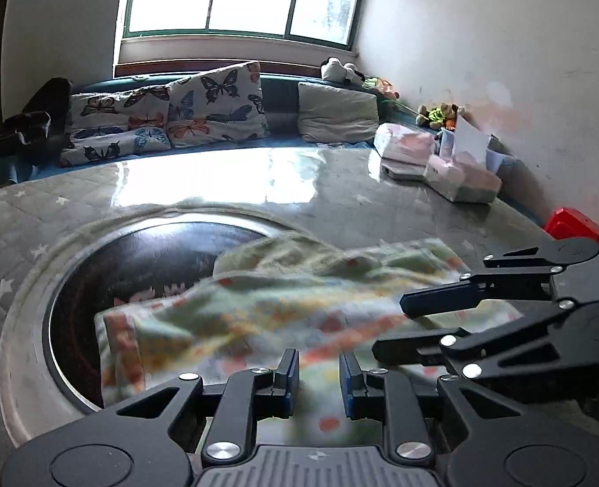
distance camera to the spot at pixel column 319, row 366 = 0.17 m.
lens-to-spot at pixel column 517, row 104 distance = 1.47 m.
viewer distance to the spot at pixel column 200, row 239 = 0.30 m.
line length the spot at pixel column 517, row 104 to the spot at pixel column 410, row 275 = 1.90 m.
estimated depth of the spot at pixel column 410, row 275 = 0.26 m.
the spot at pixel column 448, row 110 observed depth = 1.84 m.
